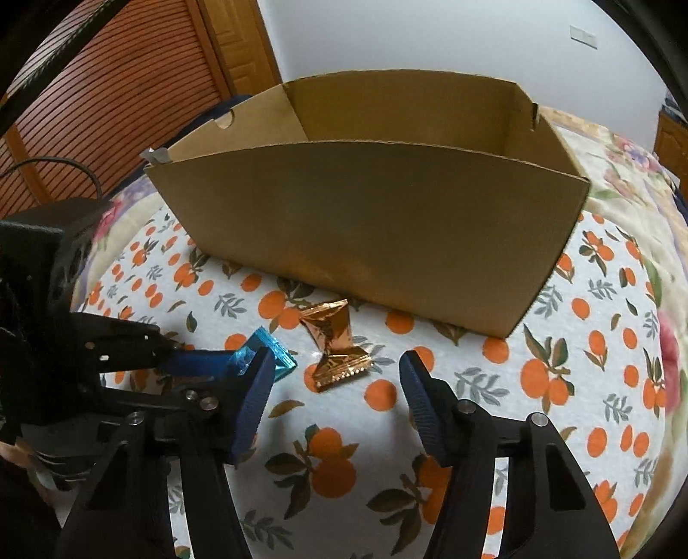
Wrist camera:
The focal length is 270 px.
Need depth of the spot at (400, 165) from the camera. Reply in plain English.
9.2 centimeters or so.
How far back from the lens is the spot at (368, 499)? Reply in plain English.
Somewhere near 11.2 centimeters.
In this image, is the spot at (434, 254) over 6 centimeters away from the camera? Return a boolean.
True
Taking depth into account, what's the distance between the spot at (500, 90) and the spot at (368, 499)? Reply in plain English.
37.2 centimeters or so.
